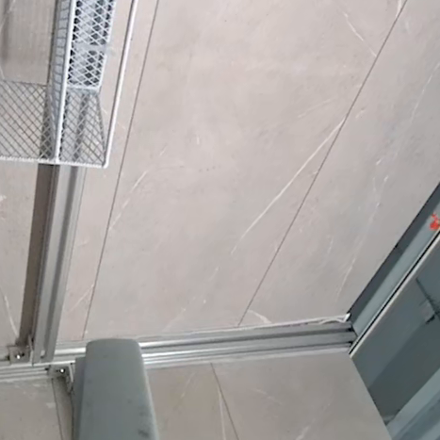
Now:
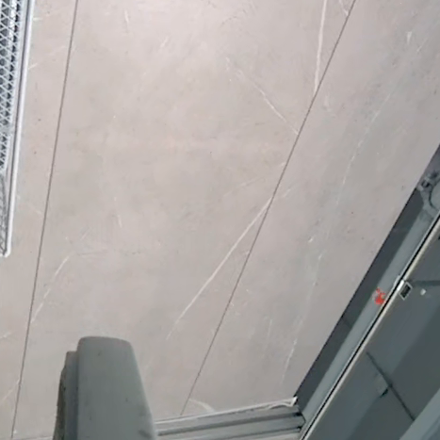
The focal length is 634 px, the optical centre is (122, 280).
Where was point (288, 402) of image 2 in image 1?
[341, 318]
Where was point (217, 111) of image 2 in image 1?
[299, 32]
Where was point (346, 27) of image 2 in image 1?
out of view
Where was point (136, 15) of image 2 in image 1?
out of view
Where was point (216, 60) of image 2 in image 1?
out of view
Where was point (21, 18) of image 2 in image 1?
out of view
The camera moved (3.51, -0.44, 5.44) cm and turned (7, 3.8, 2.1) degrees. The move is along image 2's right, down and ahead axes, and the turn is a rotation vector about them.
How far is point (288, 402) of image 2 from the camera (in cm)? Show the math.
Match in image 1: (341, 318)
Lens distortion: small, but non-square pixels can throw off triangulation
Depth ≈ 100.3 cm
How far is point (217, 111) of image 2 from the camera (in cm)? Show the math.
Match in image 1: (299, 32)
Lens distortion: small, but non-square pixels can throw off triangulation
Depth ≈ 59.8 cm
